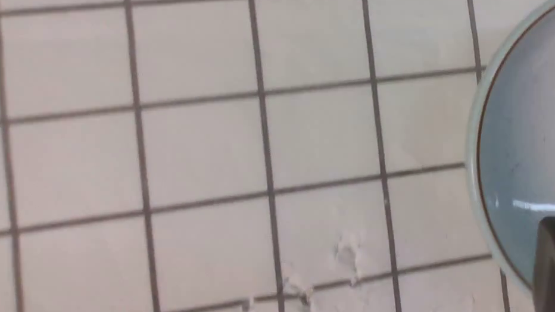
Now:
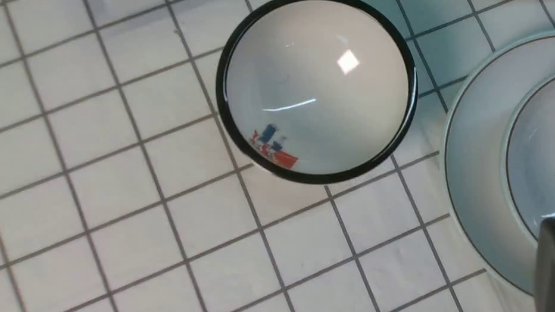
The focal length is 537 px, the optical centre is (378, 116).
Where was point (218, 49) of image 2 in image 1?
out of view
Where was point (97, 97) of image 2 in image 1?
out of view
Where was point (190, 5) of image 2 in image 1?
out of view
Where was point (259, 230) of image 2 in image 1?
out of view
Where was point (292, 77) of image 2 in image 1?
out of view
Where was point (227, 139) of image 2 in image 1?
out of view
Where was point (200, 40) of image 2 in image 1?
out of view
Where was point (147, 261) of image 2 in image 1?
out of view
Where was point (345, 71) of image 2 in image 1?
out of view
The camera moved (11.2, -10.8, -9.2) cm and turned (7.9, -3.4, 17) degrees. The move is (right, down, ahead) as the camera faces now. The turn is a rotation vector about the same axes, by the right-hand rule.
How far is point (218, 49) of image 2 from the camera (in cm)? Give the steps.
Match in image 1: out of view, so can't triangulate
Depth by eye ≈ 35.0 cm
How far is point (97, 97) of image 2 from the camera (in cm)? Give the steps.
Match in image 1: out of view, so can't triangulate
Depth by eye ≈ 33.9 cm
